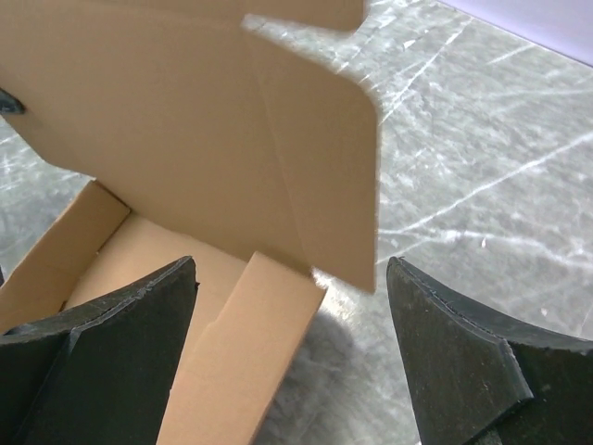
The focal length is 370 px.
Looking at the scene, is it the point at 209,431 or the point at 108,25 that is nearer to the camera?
the point at 108,25

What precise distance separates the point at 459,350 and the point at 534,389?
1.00 inches

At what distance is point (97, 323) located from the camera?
8.0 centimetres

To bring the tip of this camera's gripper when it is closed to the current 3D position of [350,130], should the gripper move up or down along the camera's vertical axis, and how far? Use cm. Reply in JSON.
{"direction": "up", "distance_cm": 5.4}

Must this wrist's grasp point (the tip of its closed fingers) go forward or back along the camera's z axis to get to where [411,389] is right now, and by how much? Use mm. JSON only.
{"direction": "back", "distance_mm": 34}

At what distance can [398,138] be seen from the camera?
43.0 centimetres

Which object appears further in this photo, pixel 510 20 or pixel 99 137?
pixel 510 20

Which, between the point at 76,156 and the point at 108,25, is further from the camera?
the point at 76,156

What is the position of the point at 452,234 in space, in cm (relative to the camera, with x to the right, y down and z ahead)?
(14.9, 1.3, 36.2)

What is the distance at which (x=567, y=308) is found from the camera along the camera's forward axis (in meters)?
0.310

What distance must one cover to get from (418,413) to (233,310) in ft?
0.556

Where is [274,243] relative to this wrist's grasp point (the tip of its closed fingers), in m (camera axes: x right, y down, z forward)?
(-0.016, -0.001, 0.124)

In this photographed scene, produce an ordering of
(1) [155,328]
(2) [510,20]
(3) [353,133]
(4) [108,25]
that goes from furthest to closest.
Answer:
(2) [510,20] → (4) [108,25] → (3) [353,133] → (1) [155,328]

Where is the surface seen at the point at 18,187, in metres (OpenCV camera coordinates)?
(-0.428, -0.049, 0.540)

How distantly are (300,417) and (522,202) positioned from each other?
0.295 m

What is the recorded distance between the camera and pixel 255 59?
0.141 meters

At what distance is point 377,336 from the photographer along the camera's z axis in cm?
33.3

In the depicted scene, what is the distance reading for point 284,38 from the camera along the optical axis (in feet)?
1.854

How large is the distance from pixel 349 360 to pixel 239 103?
0.828 ft

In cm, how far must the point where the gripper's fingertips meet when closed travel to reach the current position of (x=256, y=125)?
7.0

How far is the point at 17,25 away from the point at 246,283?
215mm

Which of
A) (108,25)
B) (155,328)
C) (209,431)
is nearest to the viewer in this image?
(155,328)

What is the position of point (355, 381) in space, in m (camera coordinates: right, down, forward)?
(0.046, 0.142, 0.319)

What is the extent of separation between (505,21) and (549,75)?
0.359 ft

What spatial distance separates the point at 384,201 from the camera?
1.301 feet

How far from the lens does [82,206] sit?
1.229 feet

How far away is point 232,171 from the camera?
22.0 centimetres
